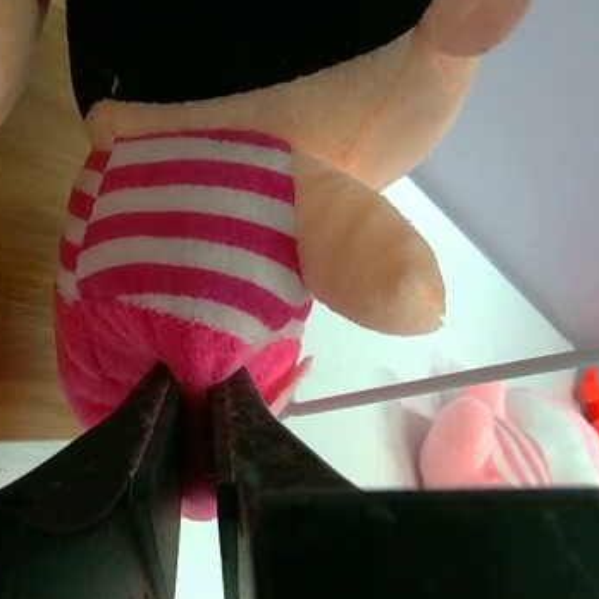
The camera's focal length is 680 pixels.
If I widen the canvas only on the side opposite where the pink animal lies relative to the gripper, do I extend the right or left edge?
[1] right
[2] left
[2]
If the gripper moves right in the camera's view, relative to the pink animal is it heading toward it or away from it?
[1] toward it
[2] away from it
[1]
